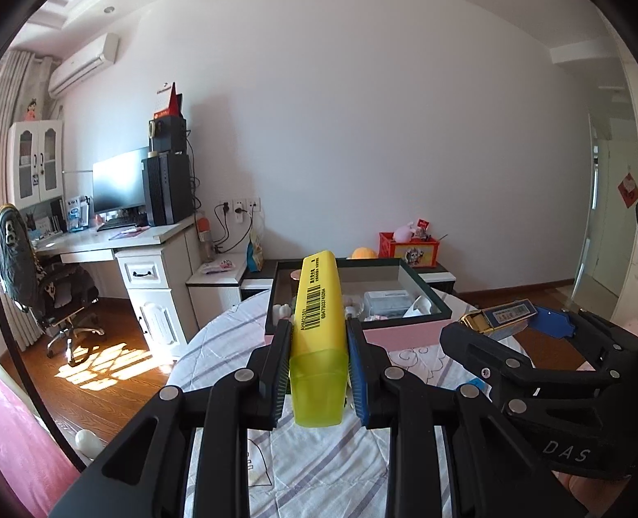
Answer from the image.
Prompt: Looking at this photo, what's the depth of the spot at x=492, y=253?
(1) 1.5 ft (2) 5.6 ft (3) 2.9 ft (4) 0.8 ft
Response: 2

Prompt: What's the camera depth reading for the spot at x=399, y=199?
(1) 10.2 ft (2) 5.0 ft
Response: 2

Prompt: Which one's further back, the spot at x=201, y=162 or the spot at x=149, y=223?
(1) the spot at x=149, y=223 (2) the spot at x=201, y=162
Response: 2

Prompt: How long would a straight line from the spot at x=399, y=199 to the spot at x=201, y=162 be?
(1) 4.2 ft (2) 9.6 ft (3) 6.3 ft (4) 2.7 ft
Response: 1

